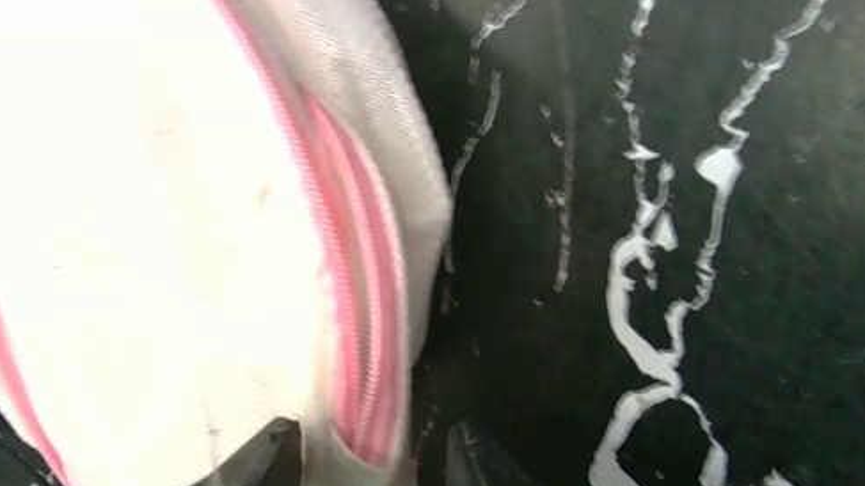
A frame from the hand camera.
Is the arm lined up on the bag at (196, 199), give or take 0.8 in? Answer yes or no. No.
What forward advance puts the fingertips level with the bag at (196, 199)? That'd be 0.032 m.
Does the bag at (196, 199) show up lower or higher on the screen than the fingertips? The bag at (196, 199) is higher in the 2D image.
